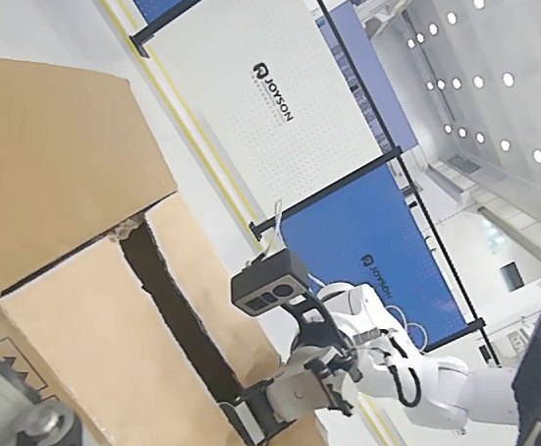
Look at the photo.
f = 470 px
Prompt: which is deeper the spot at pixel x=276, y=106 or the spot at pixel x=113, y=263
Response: The spot at pixel x=276, y=106.

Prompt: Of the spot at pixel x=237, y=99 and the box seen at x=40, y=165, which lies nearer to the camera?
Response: The box seen at x=40, y=165.

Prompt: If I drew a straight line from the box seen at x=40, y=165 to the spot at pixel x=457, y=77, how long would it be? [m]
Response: 8.2 m.

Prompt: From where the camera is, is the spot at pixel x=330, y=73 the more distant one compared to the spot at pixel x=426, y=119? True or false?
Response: False.

